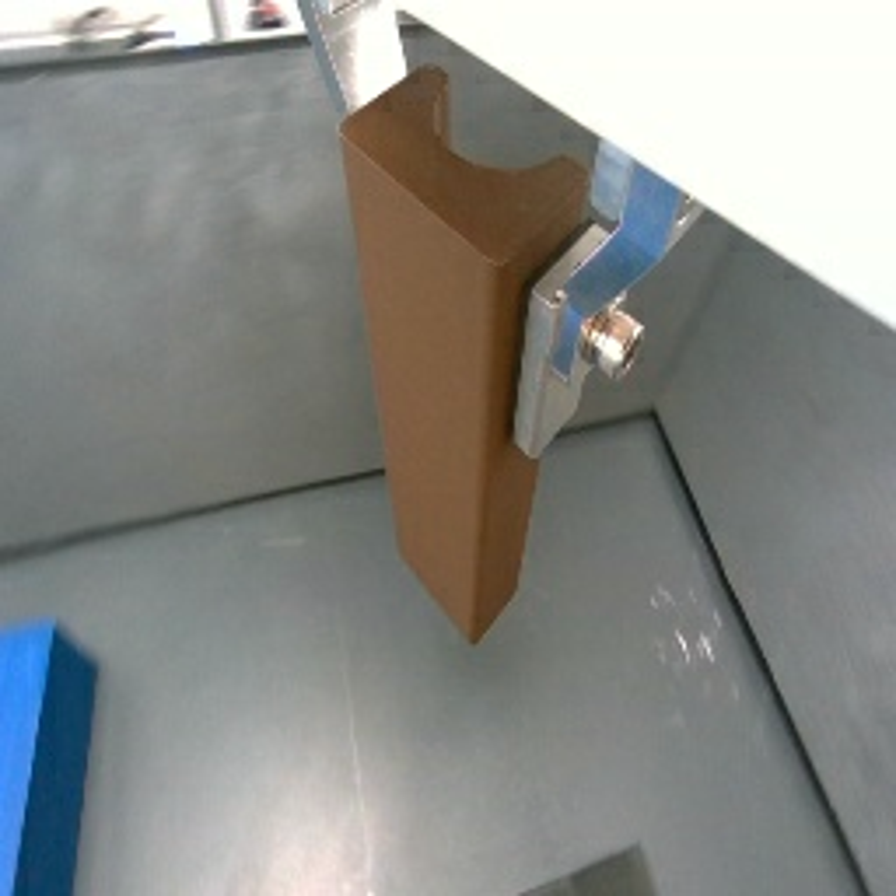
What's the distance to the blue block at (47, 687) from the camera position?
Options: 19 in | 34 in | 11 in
11 in
